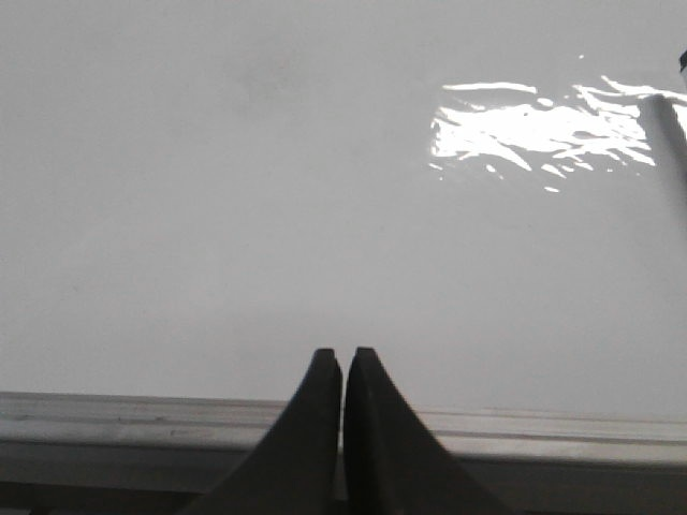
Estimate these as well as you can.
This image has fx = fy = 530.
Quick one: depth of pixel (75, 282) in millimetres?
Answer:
Roughly 240 mm.
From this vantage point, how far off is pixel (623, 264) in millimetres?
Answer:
Roughly 227 mm.
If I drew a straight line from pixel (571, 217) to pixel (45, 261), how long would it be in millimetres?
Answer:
Roughly 238 mm.
